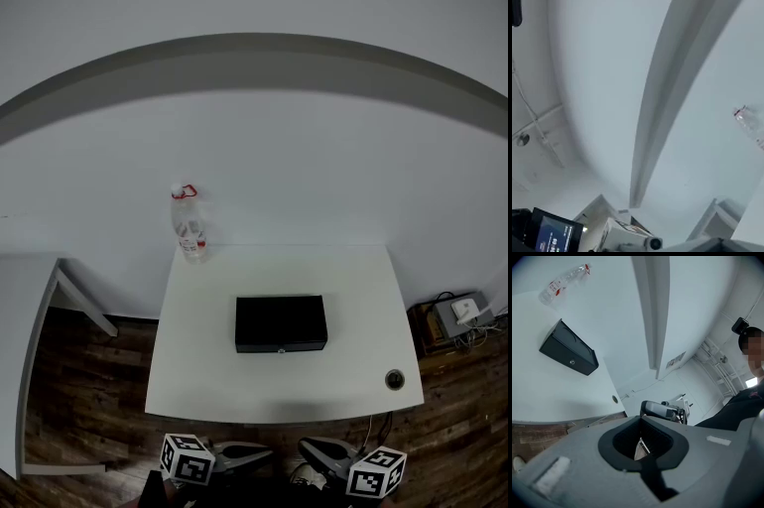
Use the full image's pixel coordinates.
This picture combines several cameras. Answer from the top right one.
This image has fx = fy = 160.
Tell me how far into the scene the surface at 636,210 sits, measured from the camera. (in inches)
114.5
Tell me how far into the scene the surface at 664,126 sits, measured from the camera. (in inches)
44.3
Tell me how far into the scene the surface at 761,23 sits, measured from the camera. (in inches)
17.3
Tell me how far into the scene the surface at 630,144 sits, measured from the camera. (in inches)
51.8
